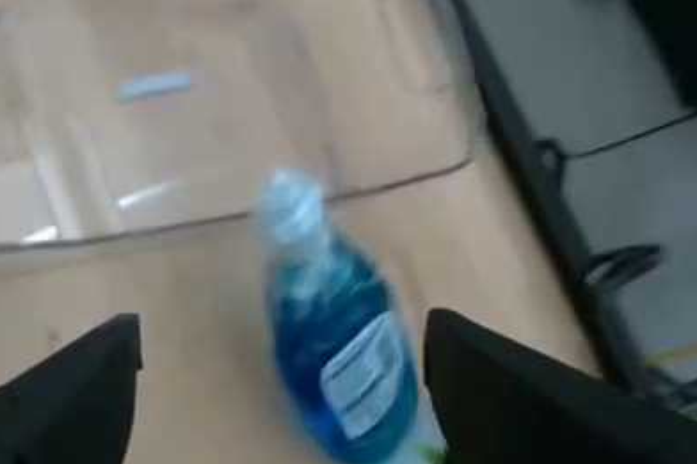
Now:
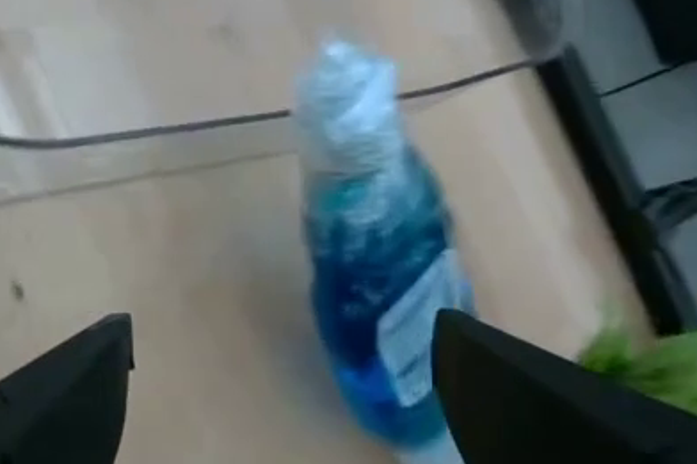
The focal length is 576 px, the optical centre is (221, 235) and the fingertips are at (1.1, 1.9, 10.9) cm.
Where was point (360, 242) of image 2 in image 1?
[305, 309]
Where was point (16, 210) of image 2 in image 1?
[54, 274]
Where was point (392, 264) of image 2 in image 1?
[332, 324]
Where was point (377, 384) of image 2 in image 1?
[328, 419]
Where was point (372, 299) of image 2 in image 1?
[318, 352]
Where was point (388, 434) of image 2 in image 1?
[344, 460]
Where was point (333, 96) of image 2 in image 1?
[277, 210]
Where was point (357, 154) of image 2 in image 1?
[297, 248]
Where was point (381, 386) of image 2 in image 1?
[331, 421]
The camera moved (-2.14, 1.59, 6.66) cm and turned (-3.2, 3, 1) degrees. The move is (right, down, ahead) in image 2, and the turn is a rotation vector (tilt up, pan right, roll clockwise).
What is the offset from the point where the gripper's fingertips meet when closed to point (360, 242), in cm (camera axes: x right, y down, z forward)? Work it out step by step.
In image 1: (305, 309)
Lens distortion: small
Without the rotation = (305, 309) rotated by (3.2, -3, -1) degrees = (275, 275)
Disparity in x = 275 - 360 = -85 px
Pixels from centre = 275 - 221 = 54 px
Depth = (focal length * move right - pixels from centre * move ahead) / disparity = (576 * (-2.14) - 54 * 6.66) / (-85) = (-1232.64 - 359.64) / (-85) = -1592.28 / (-85) = 18.7 cm
Right of the camera = (x - centre x) * depth / focal length = (360 - 221) * 18.7 / 576 = 4.5 cm
Down from the camera = (y - centre y) * depth / focal length = (242 - 235) * 18.7 / 576 = 0.2 cm
From the fingertips = (right, down, depth) - fingertips = (4.5, 0.2, 18.7) - (1.1, 1.9, 10.9) = (3.4, -1.7, 7.8) cm
Between the fingers? no
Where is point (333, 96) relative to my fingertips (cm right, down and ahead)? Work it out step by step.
In image 1: (277, 210)
Lens distortion: small
Without the rotation = (277, 210) rotated by (3.2, -3, -1) degrees = (246, 177)
Disparity in x = 246 - 333 = -87 px
Pixels from centre = 246 - 221 = 25 px
Depth = (focal length * move right - pixels from centre * move ahead) / disparity = (576 * (-2.14) - 25 * 6.66) / (-87) = (-1232.64 - 166.5) / (-87) = -1399.14 / (-87) = 16.1 cm
Right of the camera = (x - centre x) * depth / focal length = (333 - 221) * 16.1 / 576 = 3.1 cm
Down from the camera = (y - centre y) * depth / focal length = (96 - 235) * 16.1 / 576 = -3.9 cm
From the fingertips = (right, down, depth) - fingertips = (3.1, -3.9, 16.1) - (1.1, 1.9, 10.9) = (2.0, -5.8, 5.2) cm
Between the fingers? no
